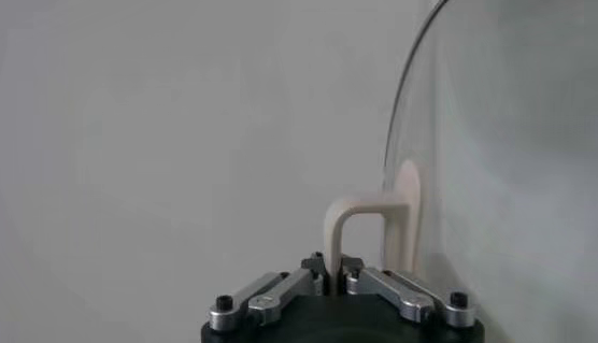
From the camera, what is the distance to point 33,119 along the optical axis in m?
0.524

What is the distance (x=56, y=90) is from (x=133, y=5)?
0.166 metres

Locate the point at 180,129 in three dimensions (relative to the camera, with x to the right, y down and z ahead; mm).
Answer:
(-175, -61, 529)

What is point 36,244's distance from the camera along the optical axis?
1.838ft

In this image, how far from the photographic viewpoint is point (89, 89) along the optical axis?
0.513 meters

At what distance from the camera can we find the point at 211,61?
20.06 inches

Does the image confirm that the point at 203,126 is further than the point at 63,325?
No

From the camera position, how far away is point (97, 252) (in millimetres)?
566

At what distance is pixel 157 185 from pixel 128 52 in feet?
0.636

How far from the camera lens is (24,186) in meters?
0.540

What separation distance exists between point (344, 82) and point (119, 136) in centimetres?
33.9

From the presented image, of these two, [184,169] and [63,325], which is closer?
[184,169]

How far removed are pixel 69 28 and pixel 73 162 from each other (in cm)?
18.8

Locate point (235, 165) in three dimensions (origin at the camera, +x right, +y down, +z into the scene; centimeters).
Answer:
(-9.7, -0.9, 54.2)

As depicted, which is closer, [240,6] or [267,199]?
[240,6]

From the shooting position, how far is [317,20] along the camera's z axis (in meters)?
0.502

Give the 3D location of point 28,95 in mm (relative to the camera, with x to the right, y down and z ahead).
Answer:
(-388, -109, 518)

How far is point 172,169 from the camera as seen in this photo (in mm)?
541

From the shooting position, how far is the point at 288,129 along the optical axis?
533mm

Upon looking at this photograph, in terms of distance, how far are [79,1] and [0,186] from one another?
0.297m

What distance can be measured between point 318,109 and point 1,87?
17.94 inches
